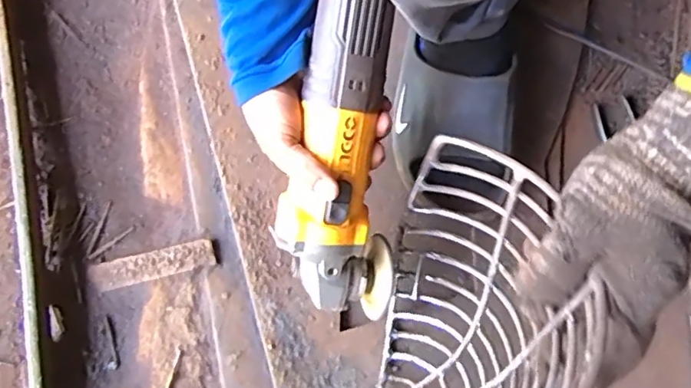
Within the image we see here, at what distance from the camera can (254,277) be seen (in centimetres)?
52.3

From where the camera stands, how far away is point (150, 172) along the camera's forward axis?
1.903ft

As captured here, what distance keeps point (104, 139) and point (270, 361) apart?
28.9 centimetres

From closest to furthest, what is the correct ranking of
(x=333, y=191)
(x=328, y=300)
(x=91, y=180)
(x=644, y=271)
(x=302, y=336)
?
1. (x=644, y=271)
2. (x=333, y=191)
3. (x=328, y=300)
4. (x=302, y=336)
5. (x=91, y=180)

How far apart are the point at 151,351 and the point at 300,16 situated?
0.34 m

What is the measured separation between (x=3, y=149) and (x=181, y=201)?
20.1 cm

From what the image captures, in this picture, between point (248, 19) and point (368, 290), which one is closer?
point (248, 19)

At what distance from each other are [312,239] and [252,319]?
14.7cm

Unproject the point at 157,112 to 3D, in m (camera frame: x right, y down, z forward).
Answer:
(-0.191, -0.083, 0.585)

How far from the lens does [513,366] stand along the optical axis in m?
0.41

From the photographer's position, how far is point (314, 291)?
461 mm

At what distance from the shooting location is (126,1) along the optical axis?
2.068 ft

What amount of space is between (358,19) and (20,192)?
0.36 m

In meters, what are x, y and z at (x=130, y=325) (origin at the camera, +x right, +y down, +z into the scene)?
(-0.206, 0.126, 0.549)

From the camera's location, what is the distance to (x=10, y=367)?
54.9 centimetres

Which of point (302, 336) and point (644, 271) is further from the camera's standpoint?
point (302, 336)

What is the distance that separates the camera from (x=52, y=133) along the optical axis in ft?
1.95

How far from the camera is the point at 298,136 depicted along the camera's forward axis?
1.393ft

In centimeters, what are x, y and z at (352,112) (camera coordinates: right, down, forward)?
(0.5, -5.9, 41.6)

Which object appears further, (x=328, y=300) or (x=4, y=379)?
(x=4, y=379)

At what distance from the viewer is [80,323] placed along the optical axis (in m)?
0.55

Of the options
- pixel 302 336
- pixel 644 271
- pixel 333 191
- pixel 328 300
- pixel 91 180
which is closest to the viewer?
pixel 644 271

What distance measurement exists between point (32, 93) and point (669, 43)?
68.0 cm
